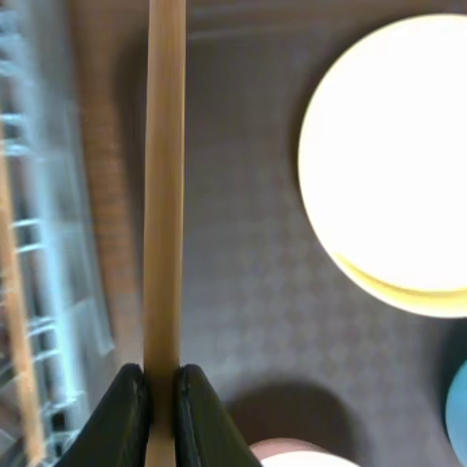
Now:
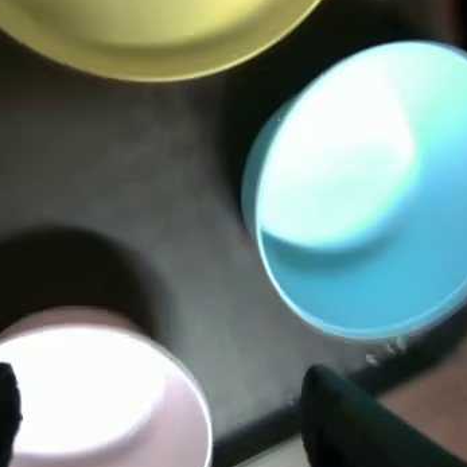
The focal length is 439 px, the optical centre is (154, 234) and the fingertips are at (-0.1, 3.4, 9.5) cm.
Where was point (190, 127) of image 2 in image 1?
[416, 342]
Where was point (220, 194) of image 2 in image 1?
[428, 395]
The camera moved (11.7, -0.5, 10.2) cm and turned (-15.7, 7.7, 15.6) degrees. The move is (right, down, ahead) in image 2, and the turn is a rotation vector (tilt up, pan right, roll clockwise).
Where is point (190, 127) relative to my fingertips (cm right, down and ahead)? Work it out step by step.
Match in image 1: (416, 342)
Lens distortion: small
With the camera's turn undone = (416, 342) rotated by (15.7, -7.7, -15.6) degrees = (342, 157)
Parallax in x = 342 − 190 = 152 px
Pixels from centre = 342 − 154 = 188 px
Depth = (focal length × move right − pixels from centre × move ahead) ÷ parallax = (439 × 11.7 − 188 × 10.2) ÷ 152 = (5136.3 − 1917.6) ÷ 152 = 3218.7 ÷ 152 = 21.2 cm
Right of the camera = (x − centre x) × depth ÷ focal length = (190 − 154) × 21.2 ÷ 439 = 1.7 cm
Down from the camera = (y − centre y) × depth ÷ focal length = (127 − 234) × 21.2 ÷ 439 = -5.2 cm
Offset = (right, down, depth) − fingertips = (1.7, -5.2, 21.2) − (-0.1, 3.4, 9.5) = (1.8, -8.6, 11.7) cm
If I closed now, would that point be between the fingertips? no
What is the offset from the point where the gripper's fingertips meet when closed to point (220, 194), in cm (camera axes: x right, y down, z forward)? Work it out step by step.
Match in image 1: (428, 395)
Lens distortion: small
With the camera's turn undone = (428, 395) rotated by (15.7, -7.7, -15.6) degrees = (358, 201)
Parallax in x = 358 − 220 = 138 px
Pixels from centre = 358 − 154 = 204 px
Depth = (focal length × move right − pixels from centre × move ahead) ÷ parallax = (439 × 11.7 − 204 × 10.2) ÷ 138 = (5136.3 − 2080.8) ÷ 138 = 3055.5 ÷ 138 = 22.1 cm
Right of the camera = (x − centre x) × depth ÷ focal length = (220 − 154) × 22.1 ÷ 439 = 3.3 cm
Down from the camera = (y − centre y) × depth ÷ focal length = (194 − 234) × 22.1 ÷ 439 = -2.0 cm
Offset = (right, down, depth) − fingertips = (3.3, -2.0, 22.1) − (-0.1, 3.4, 9.5) = (3.4, -5.4, 12.6) cm
If I closed now, would that point be between the fingertips? no
